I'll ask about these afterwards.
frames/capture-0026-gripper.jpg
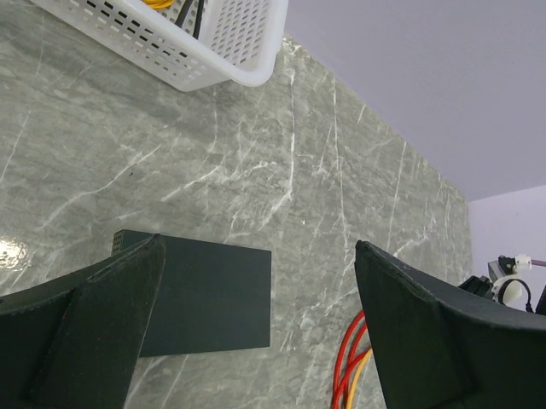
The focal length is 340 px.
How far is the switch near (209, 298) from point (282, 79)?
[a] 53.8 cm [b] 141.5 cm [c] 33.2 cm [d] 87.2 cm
[c]
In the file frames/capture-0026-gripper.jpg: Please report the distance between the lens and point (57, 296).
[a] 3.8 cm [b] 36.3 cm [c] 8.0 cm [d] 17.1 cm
[c]
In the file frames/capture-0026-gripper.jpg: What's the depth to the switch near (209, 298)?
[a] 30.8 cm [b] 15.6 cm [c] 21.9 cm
[a]
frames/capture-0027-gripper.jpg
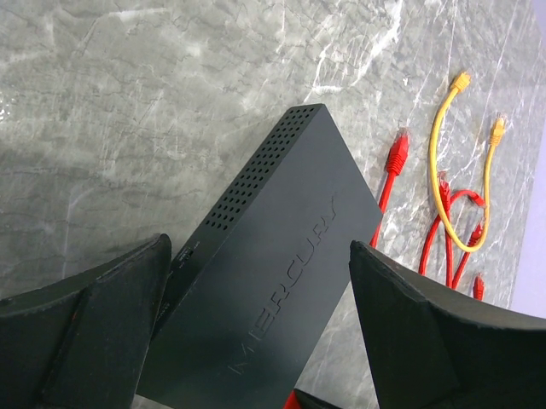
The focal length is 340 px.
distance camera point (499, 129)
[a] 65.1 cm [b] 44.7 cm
[b]
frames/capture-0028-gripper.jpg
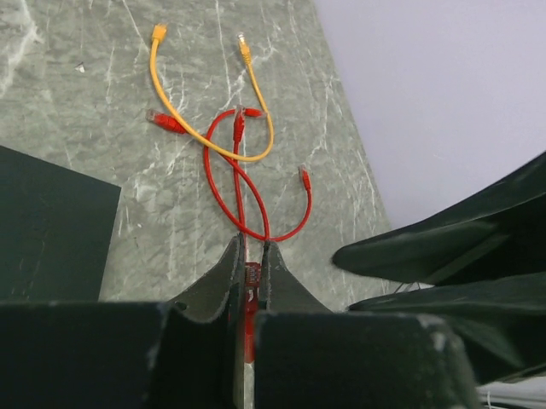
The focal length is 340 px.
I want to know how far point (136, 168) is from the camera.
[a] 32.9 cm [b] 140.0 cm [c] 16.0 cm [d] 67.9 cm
[a]
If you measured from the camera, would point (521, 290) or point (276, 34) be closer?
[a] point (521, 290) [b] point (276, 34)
[a]
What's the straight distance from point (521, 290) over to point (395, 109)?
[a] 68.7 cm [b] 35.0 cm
[a]
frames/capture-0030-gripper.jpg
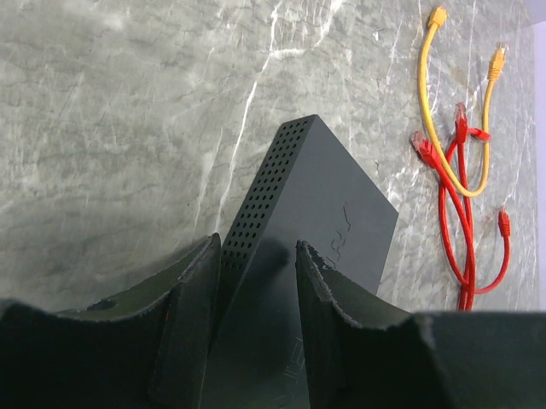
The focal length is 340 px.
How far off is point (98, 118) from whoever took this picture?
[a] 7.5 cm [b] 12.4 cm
[b]
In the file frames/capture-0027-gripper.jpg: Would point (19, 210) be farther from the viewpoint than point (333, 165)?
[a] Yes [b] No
[b]
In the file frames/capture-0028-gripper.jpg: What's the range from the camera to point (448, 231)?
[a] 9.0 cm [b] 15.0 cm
[b]
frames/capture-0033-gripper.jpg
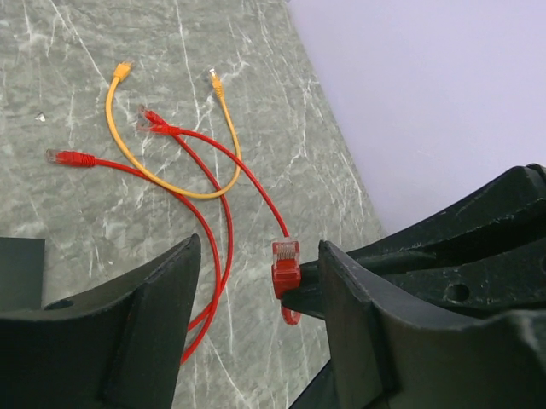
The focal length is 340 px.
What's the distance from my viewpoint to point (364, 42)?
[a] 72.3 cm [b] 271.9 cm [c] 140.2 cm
[a]
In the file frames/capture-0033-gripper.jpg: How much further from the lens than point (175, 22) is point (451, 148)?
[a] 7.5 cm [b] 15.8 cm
[b]
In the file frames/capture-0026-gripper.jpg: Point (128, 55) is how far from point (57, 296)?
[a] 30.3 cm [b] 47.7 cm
[a]
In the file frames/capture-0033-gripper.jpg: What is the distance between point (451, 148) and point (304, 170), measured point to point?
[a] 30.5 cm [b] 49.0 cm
[a]
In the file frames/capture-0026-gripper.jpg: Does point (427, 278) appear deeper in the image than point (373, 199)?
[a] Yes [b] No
[b]
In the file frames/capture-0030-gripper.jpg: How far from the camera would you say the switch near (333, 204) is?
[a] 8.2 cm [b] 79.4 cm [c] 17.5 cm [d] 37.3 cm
[c]
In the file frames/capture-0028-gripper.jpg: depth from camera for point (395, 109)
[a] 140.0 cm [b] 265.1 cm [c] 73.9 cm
[c]
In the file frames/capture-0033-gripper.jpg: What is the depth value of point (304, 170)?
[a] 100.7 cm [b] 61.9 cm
[b]
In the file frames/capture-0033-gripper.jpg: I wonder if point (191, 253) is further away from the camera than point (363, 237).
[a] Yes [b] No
[b]
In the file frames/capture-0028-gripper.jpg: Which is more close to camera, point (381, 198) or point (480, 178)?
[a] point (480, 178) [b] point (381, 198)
[a]
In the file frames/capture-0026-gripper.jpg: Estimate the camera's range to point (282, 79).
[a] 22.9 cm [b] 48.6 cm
[b]
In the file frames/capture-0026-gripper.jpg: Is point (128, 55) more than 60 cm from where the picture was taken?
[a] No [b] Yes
[a]
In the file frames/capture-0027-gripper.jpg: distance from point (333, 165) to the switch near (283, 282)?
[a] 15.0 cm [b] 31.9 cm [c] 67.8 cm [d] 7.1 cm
[d]
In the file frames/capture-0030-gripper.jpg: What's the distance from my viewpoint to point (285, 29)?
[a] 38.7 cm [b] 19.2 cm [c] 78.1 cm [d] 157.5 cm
[b]
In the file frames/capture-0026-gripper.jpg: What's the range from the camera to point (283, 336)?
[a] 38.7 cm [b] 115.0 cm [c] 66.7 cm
[a]
